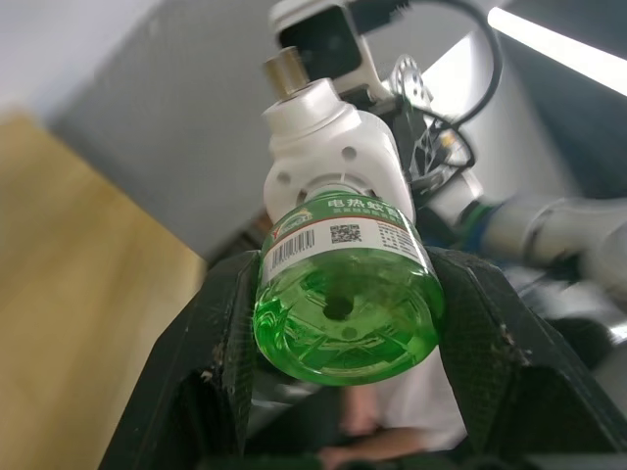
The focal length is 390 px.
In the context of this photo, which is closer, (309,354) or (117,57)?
(309,354)

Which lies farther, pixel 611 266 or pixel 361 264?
pixel 611 266

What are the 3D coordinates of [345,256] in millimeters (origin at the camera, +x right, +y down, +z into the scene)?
(6, 4, 75)

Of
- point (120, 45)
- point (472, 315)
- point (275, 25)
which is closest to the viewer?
point (472, 315)

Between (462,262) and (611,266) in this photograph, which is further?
(611,266)

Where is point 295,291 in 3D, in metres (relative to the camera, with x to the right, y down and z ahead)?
(-0.004, 0.012, 0.080)

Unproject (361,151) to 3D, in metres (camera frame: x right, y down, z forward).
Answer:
(0.016, -0.026, 0.124)

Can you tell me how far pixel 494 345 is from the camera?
6.3 centimetres

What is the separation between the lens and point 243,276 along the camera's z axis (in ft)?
0.273

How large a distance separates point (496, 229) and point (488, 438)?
26.6 cm

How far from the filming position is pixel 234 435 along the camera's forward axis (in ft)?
0.218

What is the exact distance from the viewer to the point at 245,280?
0.083m

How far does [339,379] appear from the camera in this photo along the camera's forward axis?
0.096 metres

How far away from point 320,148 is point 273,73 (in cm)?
3.0

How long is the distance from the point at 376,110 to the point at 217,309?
0.560 ft

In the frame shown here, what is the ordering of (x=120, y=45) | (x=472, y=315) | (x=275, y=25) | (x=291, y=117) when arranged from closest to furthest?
(x=472, y=315), (x=291, y=117), (x=275, y=25), (x=120, y=45)

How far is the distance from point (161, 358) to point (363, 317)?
0.042 m

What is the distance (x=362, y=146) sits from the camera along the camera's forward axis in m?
0.124

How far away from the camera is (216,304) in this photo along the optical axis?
0.239 feet

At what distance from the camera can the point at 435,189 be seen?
310 millimetres

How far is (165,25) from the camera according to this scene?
0.574 meters

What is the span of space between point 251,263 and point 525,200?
28.4 cm

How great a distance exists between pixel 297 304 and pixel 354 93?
16.3 centimetres
